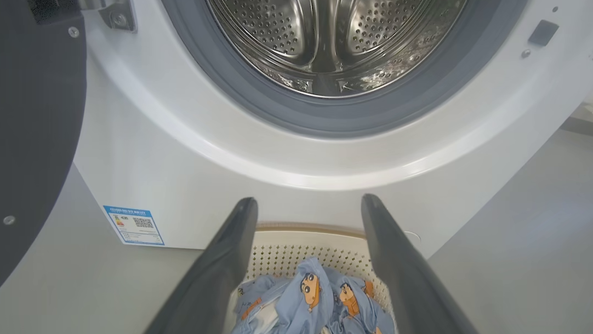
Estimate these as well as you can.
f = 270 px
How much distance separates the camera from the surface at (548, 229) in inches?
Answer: 27.3 inches
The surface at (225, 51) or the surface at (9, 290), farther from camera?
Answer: The surface at (9, 290)
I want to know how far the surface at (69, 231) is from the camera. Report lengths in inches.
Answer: 19.1 inches
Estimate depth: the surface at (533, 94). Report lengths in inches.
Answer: 11.0 inches
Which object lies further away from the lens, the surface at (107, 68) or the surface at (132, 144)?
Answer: The surface at (132, 144)
